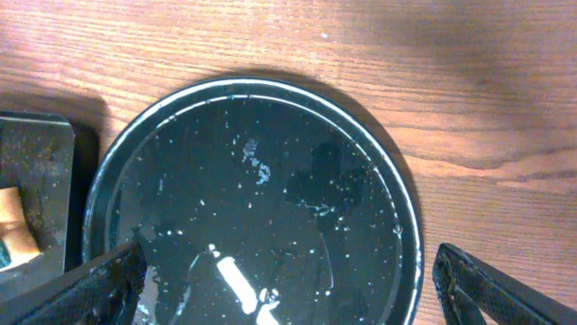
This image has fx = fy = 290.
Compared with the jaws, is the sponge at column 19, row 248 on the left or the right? Left
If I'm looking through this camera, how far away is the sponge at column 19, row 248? 33.3 centimetres
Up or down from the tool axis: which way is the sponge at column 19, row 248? Down
